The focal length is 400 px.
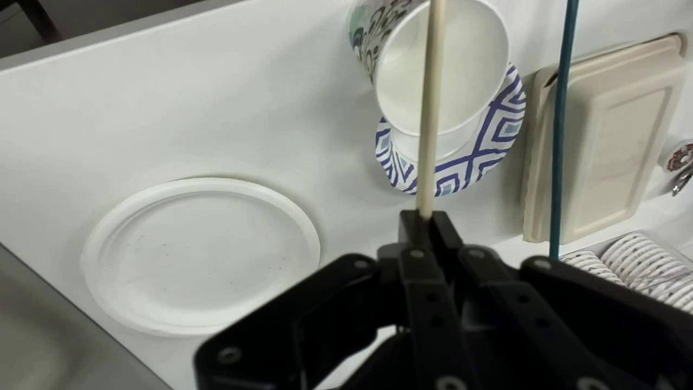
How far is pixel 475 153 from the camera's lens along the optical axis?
1.358 ft

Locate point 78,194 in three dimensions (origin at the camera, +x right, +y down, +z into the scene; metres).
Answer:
(-0.230, -0.001, 0.338)

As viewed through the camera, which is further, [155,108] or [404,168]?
[404,168]

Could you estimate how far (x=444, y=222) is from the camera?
0.155 metres

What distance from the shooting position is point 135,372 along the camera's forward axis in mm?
475

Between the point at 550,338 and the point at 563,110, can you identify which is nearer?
the point at 550,338

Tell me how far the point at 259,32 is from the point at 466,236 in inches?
14.00

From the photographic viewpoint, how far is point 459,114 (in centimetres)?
27.0

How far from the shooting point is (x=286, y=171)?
384mm

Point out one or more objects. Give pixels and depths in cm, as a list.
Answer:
- tan container [612,146]: 38.7 cm
- patterned paper cup [471,65]: 26.5 cm
- round purple-and-white patterned dish [509,127]: 39.0 cm
- white plate [200,260]: 41.5 cm
- pale chopsticks [430,109]: 15.8 cm

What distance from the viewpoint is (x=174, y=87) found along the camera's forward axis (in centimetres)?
30.9

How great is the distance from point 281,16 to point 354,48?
0.200 ft

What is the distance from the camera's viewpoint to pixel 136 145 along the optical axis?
0.328m

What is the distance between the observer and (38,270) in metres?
0.370

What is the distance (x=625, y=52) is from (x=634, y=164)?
0.125 m

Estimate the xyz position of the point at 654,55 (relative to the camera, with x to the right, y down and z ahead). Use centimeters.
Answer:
(27.5, -12.7, 35.8)

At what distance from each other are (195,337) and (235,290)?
0.090 metres
